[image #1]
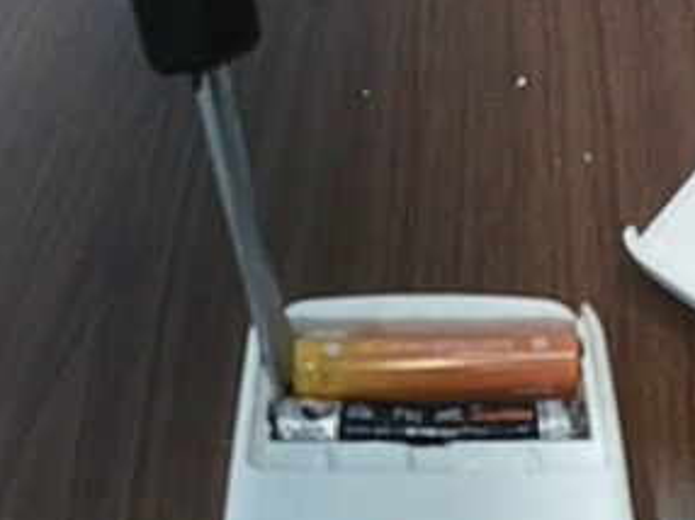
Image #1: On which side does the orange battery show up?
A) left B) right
B
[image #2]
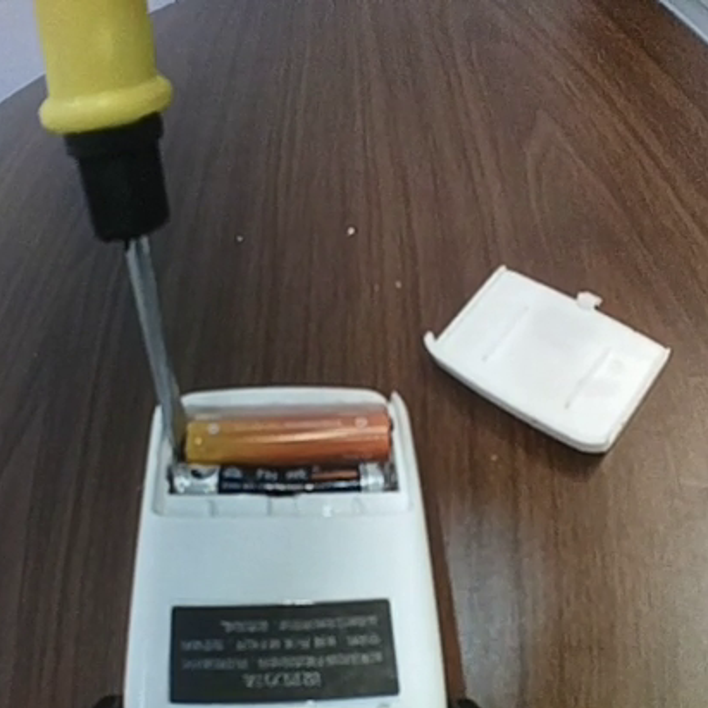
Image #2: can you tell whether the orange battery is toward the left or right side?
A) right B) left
B
